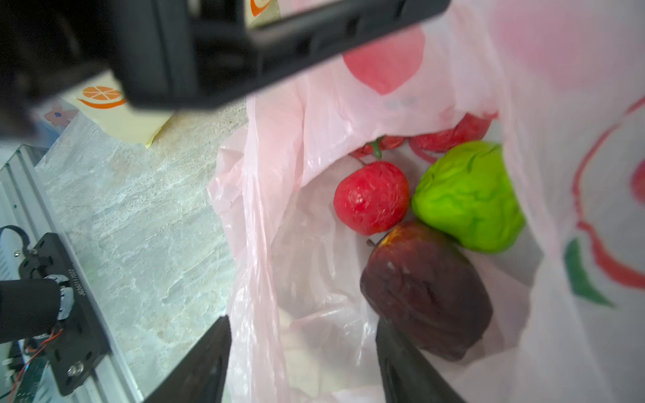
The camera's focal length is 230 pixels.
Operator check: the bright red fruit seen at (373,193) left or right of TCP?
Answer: right
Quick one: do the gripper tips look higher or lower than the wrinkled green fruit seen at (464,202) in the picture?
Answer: lower
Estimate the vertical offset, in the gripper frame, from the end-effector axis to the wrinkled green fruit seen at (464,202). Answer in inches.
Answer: up: 0.9 inches
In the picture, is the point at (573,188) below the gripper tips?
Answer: no
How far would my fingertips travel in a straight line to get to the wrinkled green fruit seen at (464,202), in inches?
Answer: around 4.9 inches
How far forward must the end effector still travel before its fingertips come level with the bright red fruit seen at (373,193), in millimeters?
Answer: around 96 millimeters
